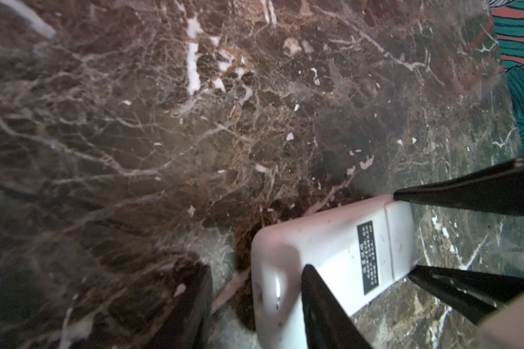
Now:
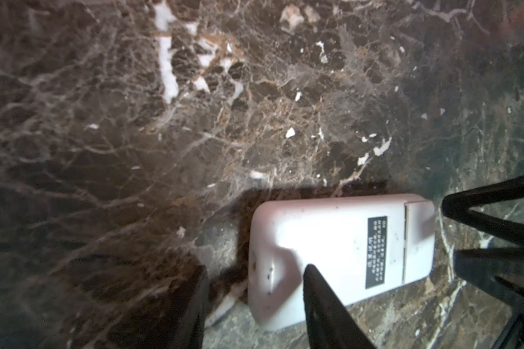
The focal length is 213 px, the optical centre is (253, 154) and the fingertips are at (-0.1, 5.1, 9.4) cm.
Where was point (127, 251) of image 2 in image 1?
[140, 222]
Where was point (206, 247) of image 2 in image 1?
[212, 230]
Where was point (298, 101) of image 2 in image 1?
[296, 112]
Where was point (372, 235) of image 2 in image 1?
[362, 242]
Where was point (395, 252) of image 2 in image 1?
[383, 253]
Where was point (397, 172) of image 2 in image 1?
[380, 187]
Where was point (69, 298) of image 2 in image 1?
[78, 261]
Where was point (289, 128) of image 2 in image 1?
[289, 132]
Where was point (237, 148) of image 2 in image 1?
[245, 142]
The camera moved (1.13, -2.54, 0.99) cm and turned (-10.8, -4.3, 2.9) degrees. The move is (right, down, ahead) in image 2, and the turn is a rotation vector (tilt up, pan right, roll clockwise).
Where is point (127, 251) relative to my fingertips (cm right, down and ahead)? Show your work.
Match in image 1: (140, 222)
Lens distortion: small
Corrected for the turn = (140, 222) rotated by (10.8, 4.3, -2.9) degrees = (166, 183)
Disparity in y = 183 − 251 = -68 px
Pixels from centre = 183 − 154 = 29 px
Depth = (focal length × move down − pixels from centre × move ahead) ÷ disparity = (213 × (-2.54) − 29 × 0.99) ÷ (-68) = (-541.02 − 28.71) ÷ (-68) = -569.73 ÷ (-68) = 8.4 cm
Right of the camera ≈ -5.0 cm
Down from the camera ≈ 3.6 cm
Offset = (right, down, depth) − fingertips = (-5.0, 3.6, 8.4) − (-0.1, 5.1, 9.4) = (-4.9, -1.5, -1.0) cm
Between the fingers? maybe
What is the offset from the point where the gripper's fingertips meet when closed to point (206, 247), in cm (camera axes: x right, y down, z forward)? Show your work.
Match in image 1: (212, 230)
Lens distortion: small
Corrected for the turn = (212, 230) rotated by (10.8, 4.3, -2.9) degrees = (233, 188)
Disparity in y = 188 − 247 = -59 px
Pixels from centre = 188 − 154 = 34 px
Depth = (focal length × move down − pixels from centre × move ahead) ÷ disparity = (213 × (-2.54) − 34 × 0.99) ÷ (-59) = (-541.02 − 33.66) ÷ (-59) = -574.68 ÷ (-59) = 9.7 cm
Right of the camera ≈ -2.2 cm
Down from the camera ≈ 4.0 cm
Offset = (right, down, depth) − fingertips = (-2.2, 4.0, 9.7) − (-0.1, 5.1, 9.4) = (-2.1, -1.1, 0.3) cm
Between the fingers? maybe
